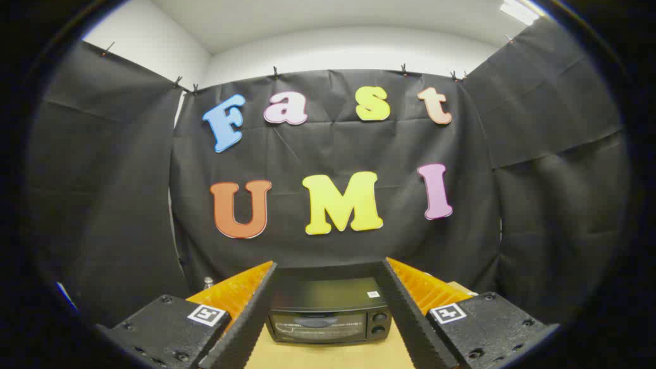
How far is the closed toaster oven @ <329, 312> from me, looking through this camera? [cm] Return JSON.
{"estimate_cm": 41.5}

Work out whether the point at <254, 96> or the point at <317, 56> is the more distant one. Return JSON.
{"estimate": "point at <317, 56>"}

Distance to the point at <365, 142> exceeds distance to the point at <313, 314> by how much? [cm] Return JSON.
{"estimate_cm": 56.7}

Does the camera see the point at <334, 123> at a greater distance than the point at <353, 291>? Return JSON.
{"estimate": true}

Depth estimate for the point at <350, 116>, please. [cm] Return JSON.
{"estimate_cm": 100.7}

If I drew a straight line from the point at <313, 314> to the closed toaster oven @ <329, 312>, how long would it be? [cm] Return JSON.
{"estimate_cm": 4.2}

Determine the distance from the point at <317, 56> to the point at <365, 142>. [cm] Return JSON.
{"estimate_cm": 115.3}

